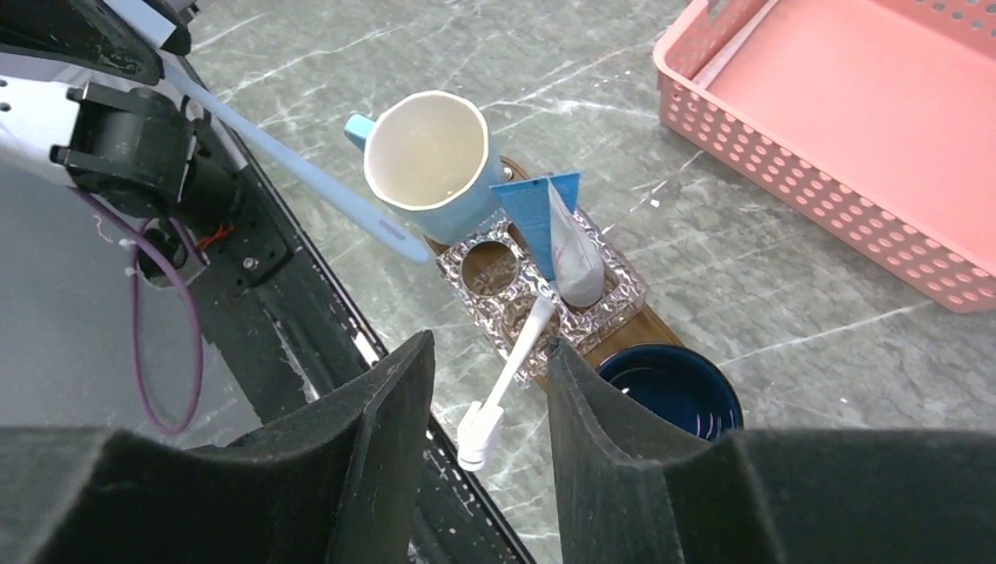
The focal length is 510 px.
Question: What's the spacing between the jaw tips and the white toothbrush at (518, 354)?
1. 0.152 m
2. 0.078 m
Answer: 1.

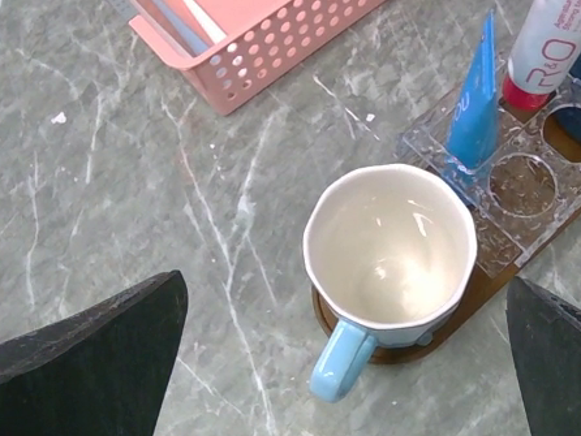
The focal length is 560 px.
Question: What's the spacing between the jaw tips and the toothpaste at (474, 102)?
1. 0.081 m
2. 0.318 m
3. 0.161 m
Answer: 3.

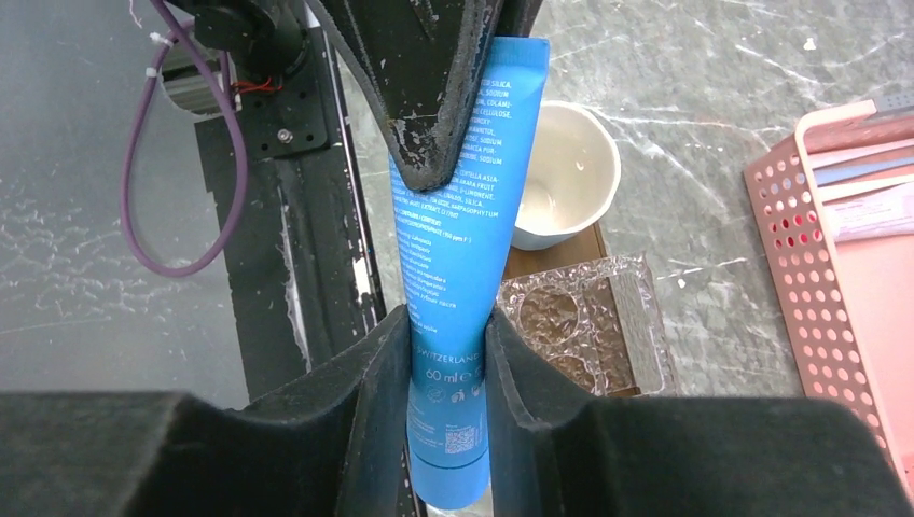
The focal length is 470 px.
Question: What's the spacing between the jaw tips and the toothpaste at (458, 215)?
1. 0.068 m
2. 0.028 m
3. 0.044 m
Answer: 3.

